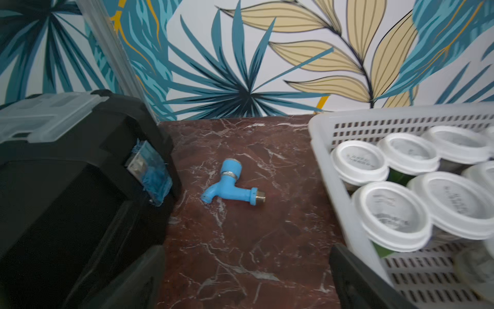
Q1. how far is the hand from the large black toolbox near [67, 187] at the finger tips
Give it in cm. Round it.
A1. ~14 cm

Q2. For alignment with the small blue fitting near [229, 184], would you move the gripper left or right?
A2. Left

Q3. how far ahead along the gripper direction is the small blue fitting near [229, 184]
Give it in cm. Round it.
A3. ~18 cm

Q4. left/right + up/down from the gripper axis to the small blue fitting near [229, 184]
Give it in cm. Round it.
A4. 3 cm left / 9 cm down

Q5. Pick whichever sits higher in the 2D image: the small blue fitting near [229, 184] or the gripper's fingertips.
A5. The small blue fitting near [229, 184]

